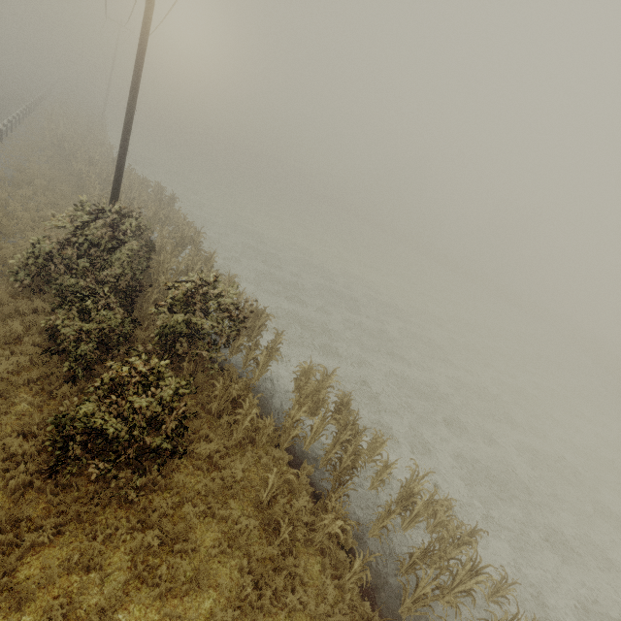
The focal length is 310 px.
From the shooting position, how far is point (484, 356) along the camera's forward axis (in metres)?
25.8

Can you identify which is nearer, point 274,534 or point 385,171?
point 274,534

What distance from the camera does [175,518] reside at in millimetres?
6934

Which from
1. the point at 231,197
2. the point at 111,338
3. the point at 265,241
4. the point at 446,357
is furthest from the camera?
the point at 231,197

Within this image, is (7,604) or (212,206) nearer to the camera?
(7,604)

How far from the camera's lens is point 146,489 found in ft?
23.6

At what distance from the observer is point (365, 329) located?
67.3ft

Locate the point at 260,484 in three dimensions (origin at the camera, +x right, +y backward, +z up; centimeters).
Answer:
(-128, -793, -445)

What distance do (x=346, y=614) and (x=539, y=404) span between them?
2169 centimetres

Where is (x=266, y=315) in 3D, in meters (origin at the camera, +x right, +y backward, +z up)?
(-1.96, -13.78, -0.24)

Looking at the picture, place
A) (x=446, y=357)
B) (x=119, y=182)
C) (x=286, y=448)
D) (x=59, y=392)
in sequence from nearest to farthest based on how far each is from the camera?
(x=59, y=392)
(x=286, y=448)
(x=119, y=182)
(x=446, y=357)

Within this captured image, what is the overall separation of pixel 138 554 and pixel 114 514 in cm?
110

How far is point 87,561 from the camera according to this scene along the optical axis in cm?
579

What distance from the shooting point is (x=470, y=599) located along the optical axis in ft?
26.9

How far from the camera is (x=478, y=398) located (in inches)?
734

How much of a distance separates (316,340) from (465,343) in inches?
638

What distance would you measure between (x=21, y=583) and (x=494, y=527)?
41.7 feet

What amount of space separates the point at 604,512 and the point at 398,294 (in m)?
21.1

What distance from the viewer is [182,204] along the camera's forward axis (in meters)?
28.3

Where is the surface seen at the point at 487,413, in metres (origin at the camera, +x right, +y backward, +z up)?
(9.94, -17.44, -5.80)

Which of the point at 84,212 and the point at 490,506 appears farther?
the point at 490,506
